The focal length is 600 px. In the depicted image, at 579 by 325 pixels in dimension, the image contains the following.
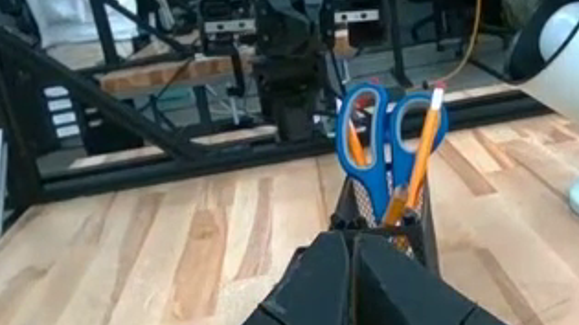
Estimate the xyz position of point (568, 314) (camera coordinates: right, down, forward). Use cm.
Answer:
(18.0, 9.8, 38.1)

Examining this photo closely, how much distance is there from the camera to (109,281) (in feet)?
1.78

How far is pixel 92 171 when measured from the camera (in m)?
0.81

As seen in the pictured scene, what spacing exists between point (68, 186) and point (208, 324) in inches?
16.08

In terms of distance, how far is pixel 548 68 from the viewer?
42.3cm

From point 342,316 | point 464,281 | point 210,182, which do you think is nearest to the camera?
point 342,316

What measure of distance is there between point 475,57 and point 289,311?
4.57m

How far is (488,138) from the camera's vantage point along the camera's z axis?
71.6cm

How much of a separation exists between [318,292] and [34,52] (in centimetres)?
72.8

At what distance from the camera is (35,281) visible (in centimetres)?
56.5

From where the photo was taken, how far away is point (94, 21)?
6.323 feet

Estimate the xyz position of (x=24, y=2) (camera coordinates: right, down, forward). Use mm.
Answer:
(-861, -521, 1960)

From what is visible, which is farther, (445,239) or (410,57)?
(410,57)

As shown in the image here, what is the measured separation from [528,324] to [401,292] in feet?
1.12

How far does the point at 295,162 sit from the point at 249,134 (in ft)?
0.44

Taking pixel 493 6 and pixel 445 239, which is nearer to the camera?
pixel 445 239

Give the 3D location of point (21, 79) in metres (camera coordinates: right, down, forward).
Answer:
(-0.354, -0.109, 0.795)

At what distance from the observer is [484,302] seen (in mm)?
411

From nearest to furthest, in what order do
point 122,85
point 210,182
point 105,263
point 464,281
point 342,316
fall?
1. point 342,316
2. point 464,281
3. point 105,263
4. point 210,182
5. point 122,85

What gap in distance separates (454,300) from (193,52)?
5.987 ft

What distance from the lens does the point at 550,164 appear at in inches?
23.97

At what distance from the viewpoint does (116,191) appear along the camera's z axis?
777mm

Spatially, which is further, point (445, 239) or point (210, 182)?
point (210, 182)
